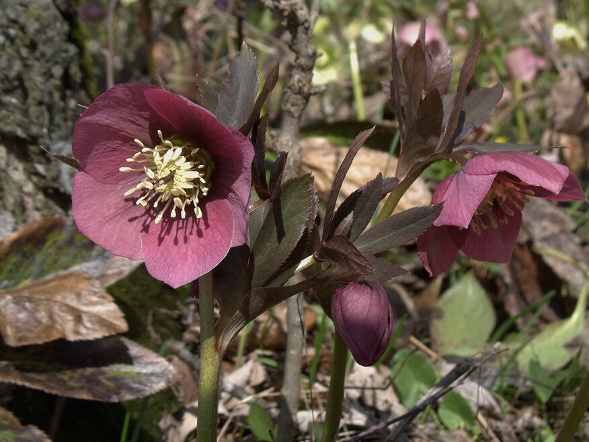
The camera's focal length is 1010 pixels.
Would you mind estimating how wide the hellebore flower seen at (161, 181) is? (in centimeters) approximately 6.1 cm
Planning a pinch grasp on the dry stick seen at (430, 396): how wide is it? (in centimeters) approximately 0.4 cm
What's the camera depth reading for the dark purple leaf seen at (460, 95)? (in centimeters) approximately 31.1 cm
